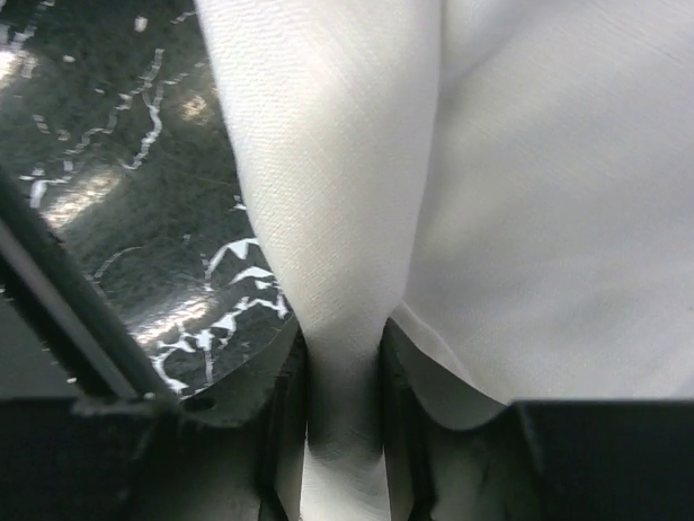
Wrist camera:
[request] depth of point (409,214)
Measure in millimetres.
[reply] The depth is 122 mm.
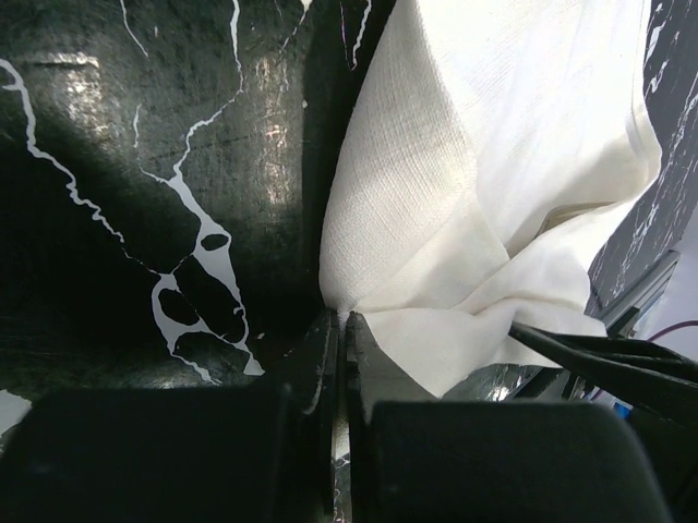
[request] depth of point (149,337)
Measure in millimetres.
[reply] The depth is 109 mm.
